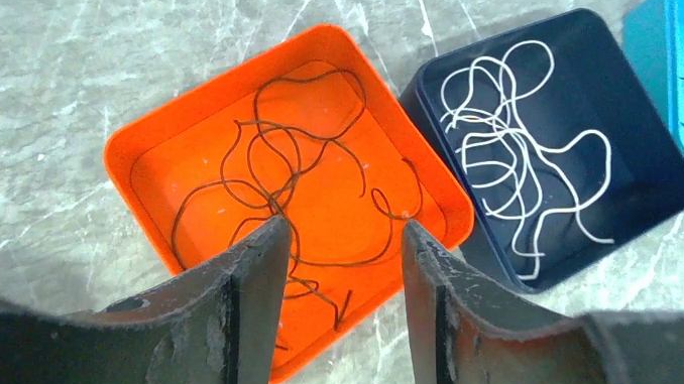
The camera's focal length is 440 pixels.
Query: Determine whether the orange tray at (165, 151) is within 50 centimetres of the end-effector fingertips. Reply YES or NO.
Result: YES
Query: which way to nudge the arm for the dark blue tray at (593, 96), left or right
Result: Should be right.
Query: What's the along-axis gap between the gripper tips and the dark blue tray at (593, 96)?
Result: 22.6 centimetres along the approach axis.
